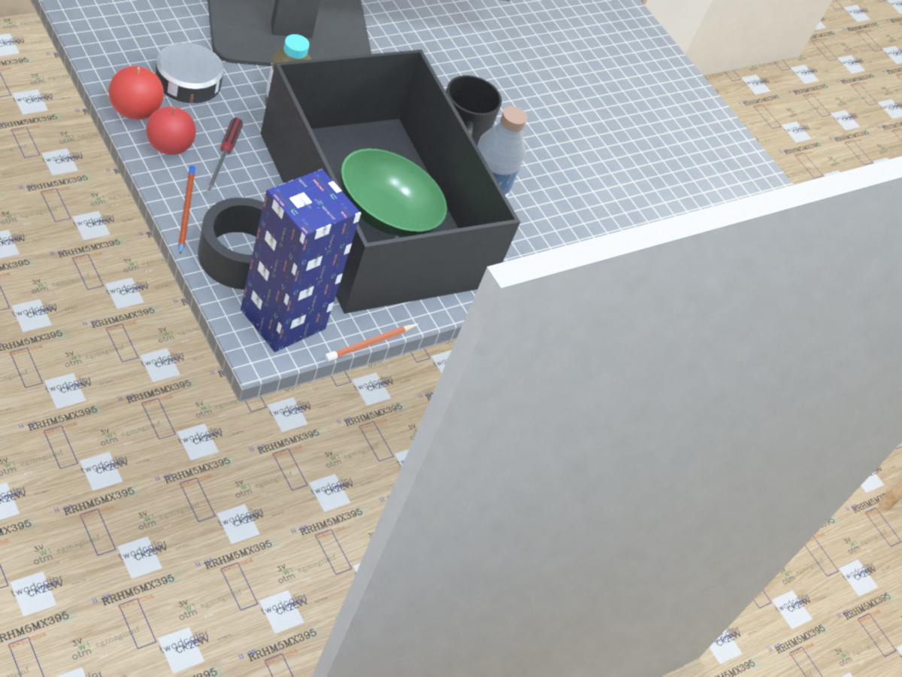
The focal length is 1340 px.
Question: Please report the distance between the lens and the bowl at (x=392, y=192). Roughly is fine. Use a full sentence.
Answer: The distance from the camera to the bowl at (x=392, y=192) comes out to 6 ft.

Question: Please report the distance between the lens and the pen at (x=186, y=208). Roughly is fine. Use a full sentence.
Answer: The pen at (x=186, y=208) appears at a camera distance of 5 ft.

Question: I want to know how far the surface at (x=225, y=387) is from the camera. Roughly is fine. Use a full sentence.
Answer: From the lens, the surface at (x=225, y=387) is about 8 ft away.

Question: Report the depth value at the screwdriver at (x=226, y=147). Roughly is fine. Use a full sentence.
Answer: From where the picture was taken, the screwdriver at (x=226, y=147) is about 5 ft away.

Question: Need depth of the pencil at (x=367, y=342) from the camera. Roughly is fine. Use a full sentence.
Answer: Looking through the camera, the pencil at (x=367, y=342) is about 5 ft away.

Question: Along the viewing direction, how far away is the surface at (x=396, y=55)? Roughly is fine. Tell me briefly.
Answer: The surface at (x=396, y=55) is at a depth of 6 ft.

Question: What depth does the camera see the surface at (x=537, y=145) at? Roughly is fine. Use a full sentence.
Answer: From the viewpoint of this photo, the surface at (x=537, y=145) is 6 ft away.

